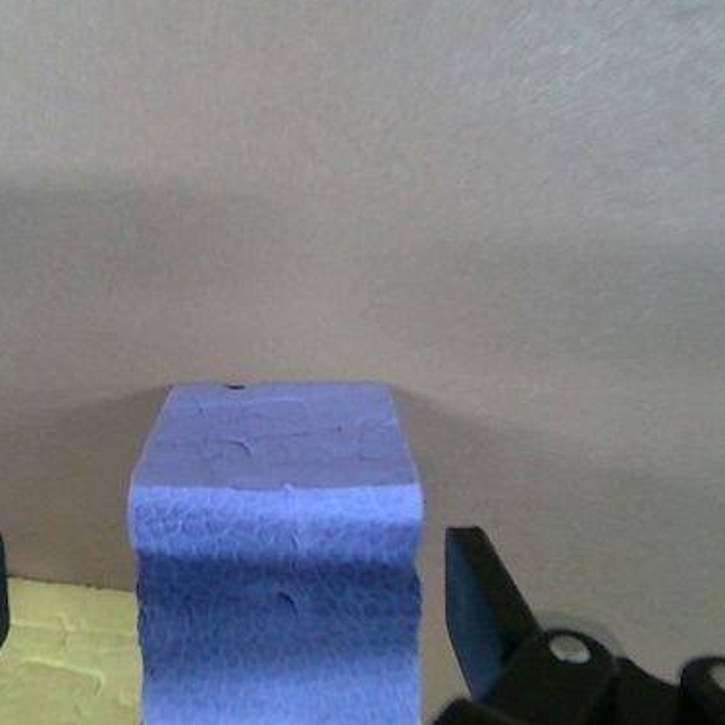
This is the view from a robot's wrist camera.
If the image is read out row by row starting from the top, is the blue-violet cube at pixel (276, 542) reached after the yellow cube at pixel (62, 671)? no
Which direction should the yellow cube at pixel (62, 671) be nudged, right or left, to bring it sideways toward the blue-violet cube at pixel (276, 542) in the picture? right
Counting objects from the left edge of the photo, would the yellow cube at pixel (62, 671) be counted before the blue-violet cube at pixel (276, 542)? yes
